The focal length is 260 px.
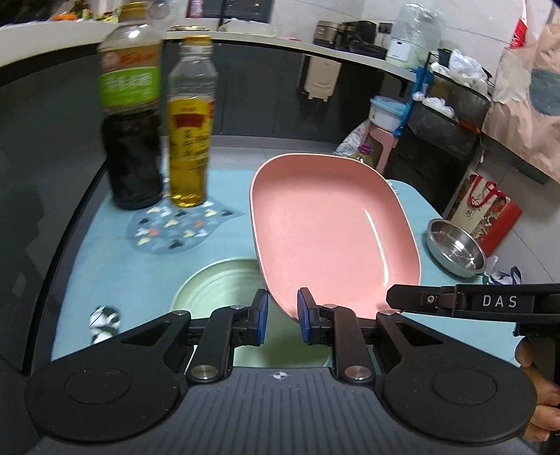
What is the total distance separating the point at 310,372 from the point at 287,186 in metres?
0.162

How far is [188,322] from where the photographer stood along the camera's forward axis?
0.292 ft

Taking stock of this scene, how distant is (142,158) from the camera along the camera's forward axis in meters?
0.271

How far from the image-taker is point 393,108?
41.99 inches

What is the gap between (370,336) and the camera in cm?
9.2

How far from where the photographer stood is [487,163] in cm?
86.7

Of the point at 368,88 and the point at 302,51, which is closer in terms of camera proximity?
the point at 302,51

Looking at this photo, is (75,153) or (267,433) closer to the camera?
(267,433)

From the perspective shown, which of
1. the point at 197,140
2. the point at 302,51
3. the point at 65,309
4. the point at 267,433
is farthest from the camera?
the point at 302,51

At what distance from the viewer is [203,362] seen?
64 millimetres

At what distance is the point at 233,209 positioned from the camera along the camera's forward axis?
1.119ft

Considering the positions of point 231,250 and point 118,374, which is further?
point 231,250

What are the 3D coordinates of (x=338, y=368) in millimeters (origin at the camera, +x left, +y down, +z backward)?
(-15, 35, -61)

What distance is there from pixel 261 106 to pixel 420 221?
1361 millimetres

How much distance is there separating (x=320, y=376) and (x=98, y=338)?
21.0 centimetres

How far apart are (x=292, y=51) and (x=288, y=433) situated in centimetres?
164.7

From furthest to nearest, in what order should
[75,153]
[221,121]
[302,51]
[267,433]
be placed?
[221,121] → [302,51] → [75,153] → [267,433]

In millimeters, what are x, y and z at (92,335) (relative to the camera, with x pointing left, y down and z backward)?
(165, 88, -175)

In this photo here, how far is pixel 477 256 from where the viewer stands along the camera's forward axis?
0.344 meters

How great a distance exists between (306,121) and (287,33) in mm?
811

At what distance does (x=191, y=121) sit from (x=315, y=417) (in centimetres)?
28.5

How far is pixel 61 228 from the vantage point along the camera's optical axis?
347 millimetres

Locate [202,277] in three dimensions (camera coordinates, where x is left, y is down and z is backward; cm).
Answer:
(7.5, 4.1, -24.5)
